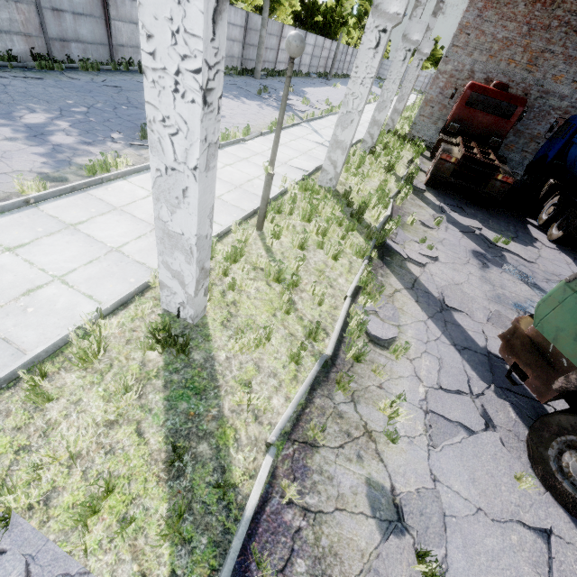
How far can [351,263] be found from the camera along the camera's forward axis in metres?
6.47

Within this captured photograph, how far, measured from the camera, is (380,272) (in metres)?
6.48

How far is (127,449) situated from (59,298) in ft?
7.95

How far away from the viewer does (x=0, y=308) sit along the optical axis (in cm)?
373

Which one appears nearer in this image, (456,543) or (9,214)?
(456,543)

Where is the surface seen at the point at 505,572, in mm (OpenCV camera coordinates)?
(2167, 2842, 2883)

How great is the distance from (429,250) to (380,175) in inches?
208

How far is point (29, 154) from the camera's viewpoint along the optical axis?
6641 millimetres

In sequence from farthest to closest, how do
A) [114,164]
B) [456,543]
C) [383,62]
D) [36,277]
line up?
1. [383,62]
2. [114,164]
3. [36,277]
4. [456,543]

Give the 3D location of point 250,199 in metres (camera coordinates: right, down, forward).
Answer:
(-1.01, -2.34, 7.59)

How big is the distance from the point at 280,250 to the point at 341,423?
12.1ft

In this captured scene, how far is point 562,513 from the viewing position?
136 inches

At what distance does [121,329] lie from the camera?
3.92 meters

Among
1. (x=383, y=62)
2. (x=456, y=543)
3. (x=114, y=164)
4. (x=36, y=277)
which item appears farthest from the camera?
(x=383, y=62)

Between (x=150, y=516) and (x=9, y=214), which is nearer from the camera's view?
(x=150, y=516)

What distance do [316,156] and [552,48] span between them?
1453 cm

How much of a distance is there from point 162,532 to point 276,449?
1.21 metres

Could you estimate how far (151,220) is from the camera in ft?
19.3

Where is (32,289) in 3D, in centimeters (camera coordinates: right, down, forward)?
(-359, 2, 404)

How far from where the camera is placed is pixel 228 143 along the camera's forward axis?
10141 mm

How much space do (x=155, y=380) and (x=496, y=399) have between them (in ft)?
16.1

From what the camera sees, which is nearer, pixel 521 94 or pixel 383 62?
pixel 521 94

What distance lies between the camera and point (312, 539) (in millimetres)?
2760
